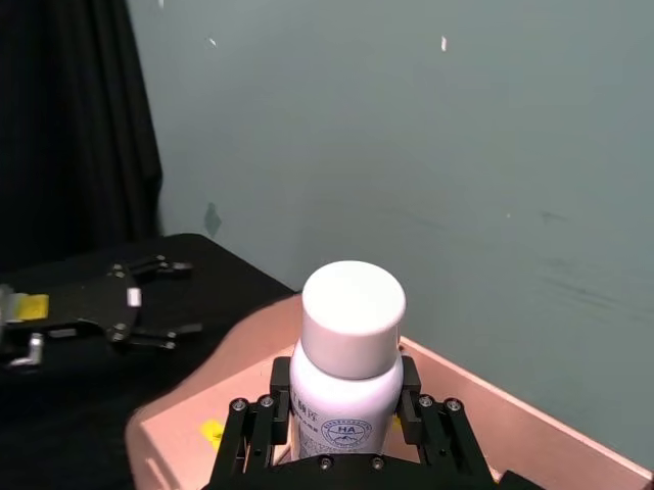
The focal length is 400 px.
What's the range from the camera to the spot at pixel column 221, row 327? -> Roughly 55.9 centimeters.
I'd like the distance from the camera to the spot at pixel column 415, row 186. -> That's 45.3 centimeters.
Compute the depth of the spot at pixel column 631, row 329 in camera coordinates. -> 33.3 centimeters, roughly.
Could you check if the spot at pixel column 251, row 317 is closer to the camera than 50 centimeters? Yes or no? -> yes
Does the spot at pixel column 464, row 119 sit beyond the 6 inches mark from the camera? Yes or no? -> yes
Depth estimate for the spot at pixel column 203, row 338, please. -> About 53.6 centimeters from the camera.
